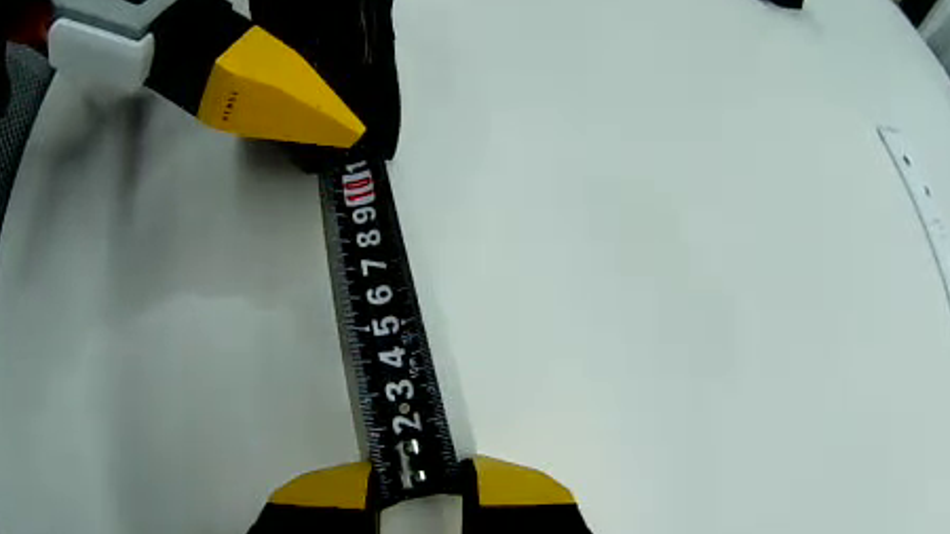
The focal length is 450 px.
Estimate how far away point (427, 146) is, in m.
0.17
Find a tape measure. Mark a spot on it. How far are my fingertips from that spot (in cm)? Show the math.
Where the fingertips would meet: pixel (434, 442), depth ≈ 12.5 cm
Tape measure: pixel (387, 355), depth ≈ 11.8 cm
Ahead = object depth − fingertip depth = 11.8 − 12.5 = -0.7 cm
Right of the fingertips ≈ -1.3 cm
Down from the fingertips ≈ -3.0 cm
Straight-line distance = √(ahead² + right² + down²) = √((-0.7)² + (-1.3)² + (-3.0)²) = 3.3 cm
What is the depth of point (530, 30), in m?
0.20
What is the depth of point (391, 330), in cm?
12.1
